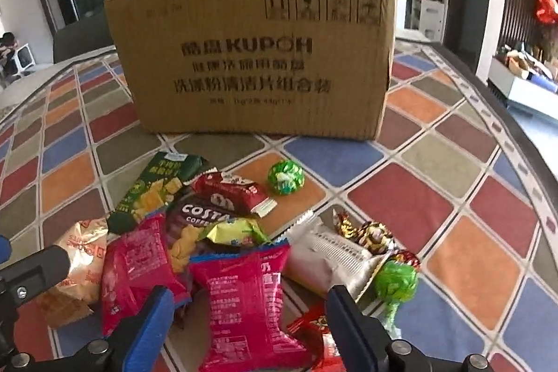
The distance between the lens and the green lollipop at (285, 175) is 19.4 centimetres.
The estimated depth of the cardboard box at (264, 48) from the camera is 18.8 centimetres.
The real-world width of the green lollipop at (285, 175) is close to 2.6 centimetres.
The green packet at (157, 186) sits 21.5 centimetres from the camera.
